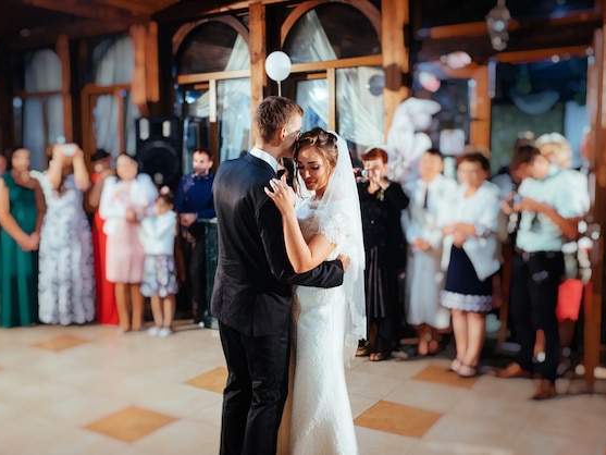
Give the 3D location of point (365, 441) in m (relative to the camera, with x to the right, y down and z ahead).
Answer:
(0.30, 1.04, 3.02)

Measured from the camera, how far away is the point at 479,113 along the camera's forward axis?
15.4ft

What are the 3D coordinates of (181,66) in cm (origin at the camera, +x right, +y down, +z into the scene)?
(-123, -162, 624)

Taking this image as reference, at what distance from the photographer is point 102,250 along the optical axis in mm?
5456

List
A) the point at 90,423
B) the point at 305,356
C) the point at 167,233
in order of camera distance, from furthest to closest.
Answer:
the point at 167,233, the point at 90,423, the point at 305,356

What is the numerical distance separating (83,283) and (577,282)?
3.93 m

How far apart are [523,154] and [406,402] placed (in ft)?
5.78

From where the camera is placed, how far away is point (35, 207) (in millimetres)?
5430

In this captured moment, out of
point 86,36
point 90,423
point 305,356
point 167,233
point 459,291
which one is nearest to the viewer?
point 305,356

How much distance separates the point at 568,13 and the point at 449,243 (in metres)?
1.77

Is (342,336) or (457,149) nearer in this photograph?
(342,336)

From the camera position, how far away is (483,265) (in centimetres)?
403

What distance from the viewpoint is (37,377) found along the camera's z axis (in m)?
4.00

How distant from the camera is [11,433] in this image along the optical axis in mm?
3118

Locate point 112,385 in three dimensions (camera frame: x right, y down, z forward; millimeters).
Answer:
(-1180, 981, 3830)

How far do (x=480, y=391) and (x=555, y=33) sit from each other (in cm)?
252

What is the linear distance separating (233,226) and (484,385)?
2370 mm

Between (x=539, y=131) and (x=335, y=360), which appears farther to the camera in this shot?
(x=539, y=131)

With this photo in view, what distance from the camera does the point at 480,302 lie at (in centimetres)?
403

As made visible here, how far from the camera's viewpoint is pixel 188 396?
11.9ft

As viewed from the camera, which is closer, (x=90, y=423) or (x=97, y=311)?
(x=90, y=423)

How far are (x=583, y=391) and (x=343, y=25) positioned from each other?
11.1ft

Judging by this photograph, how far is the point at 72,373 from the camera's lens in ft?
13.3
